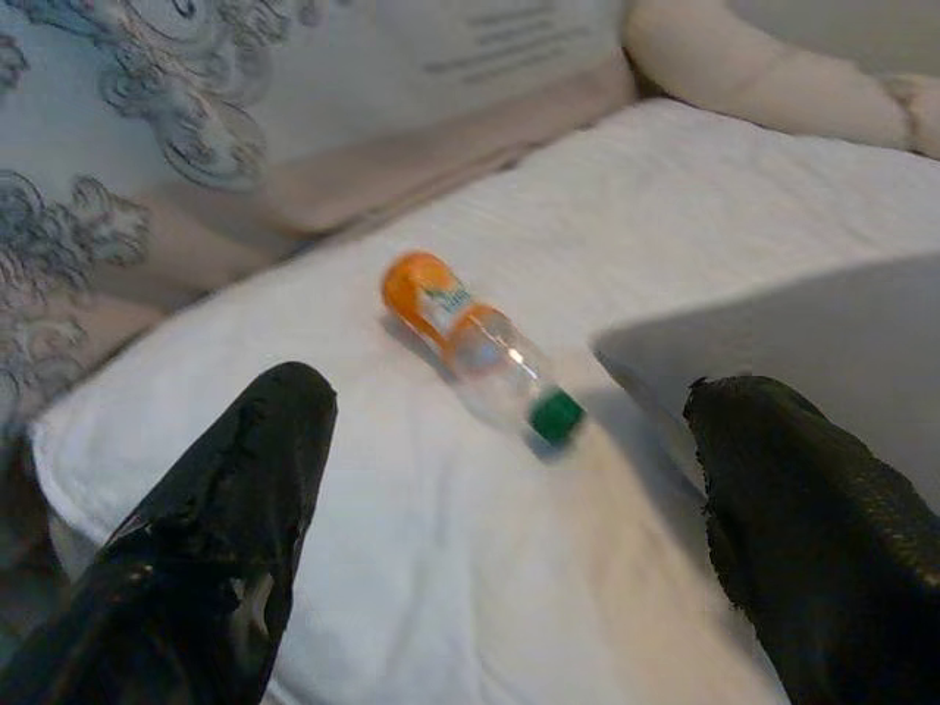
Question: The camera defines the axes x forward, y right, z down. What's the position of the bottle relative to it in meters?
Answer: 0.406, 0.023, 0.016

